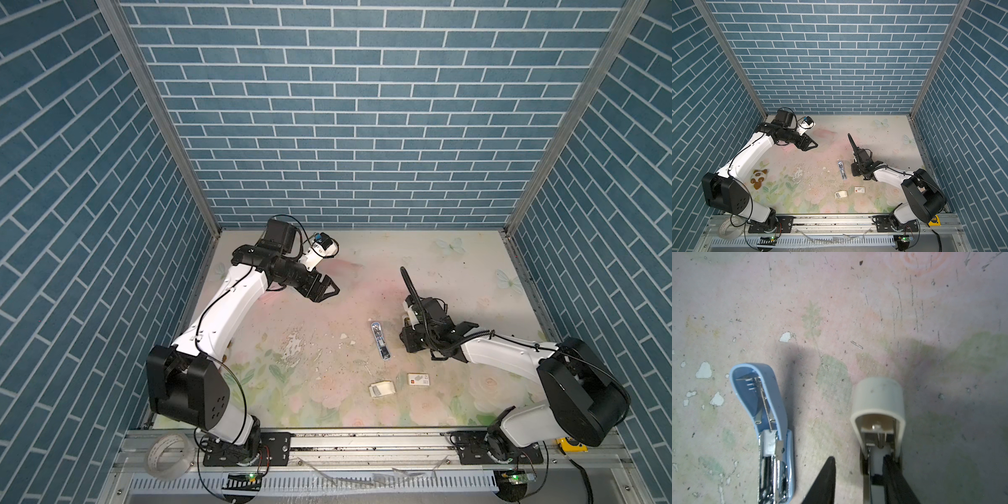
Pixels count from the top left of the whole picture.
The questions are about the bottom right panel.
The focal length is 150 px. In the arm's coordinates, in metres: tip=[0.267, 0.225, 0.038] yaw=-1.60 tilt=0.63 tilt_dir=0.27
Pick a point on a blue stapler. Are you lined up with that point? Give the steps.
Blue stapler: pixel (767, 424)
Where the gripper would land if it went straight down: (857, 459)
Error right in the image ~ -0.076 m
Error up in the image ~ 0.020 m
Image right, in the arm's axes = (cos(yaw), sin(yaw)) = (cos(-1.60), sin(-1.60)) = (-0.029, -1.000)
Image up, in the arm's axes = (-sin(yaw), cos(yaw)) = (1.000, -0.029)
Move = error right * image right + error up * image up = -0.076 * (-0.029, -1.000) + 0.020 * (1.000, -0.029) = (0.022, 0.075) m
New position = tip + move = (0.267, 0.225) + (0.022, 0.075) = (0.289, 0.300) m
Distance to move = sqrt(0.022**2 + 0.075**2) = 0.078 m
Lined up (within 0.02 m)? 0.078 >= 0.02, so no
